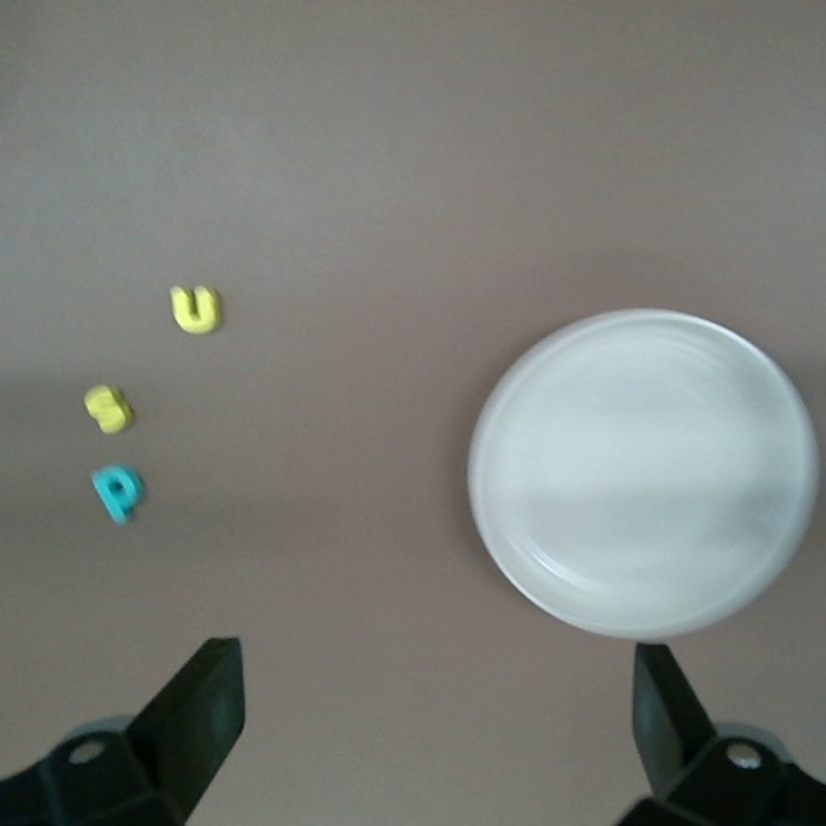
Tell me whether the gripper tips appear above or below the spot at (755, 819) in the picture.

above

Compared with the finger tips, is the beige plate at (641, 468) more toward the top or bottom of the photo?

top

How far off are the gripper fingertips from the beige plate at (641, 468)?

~0.268m

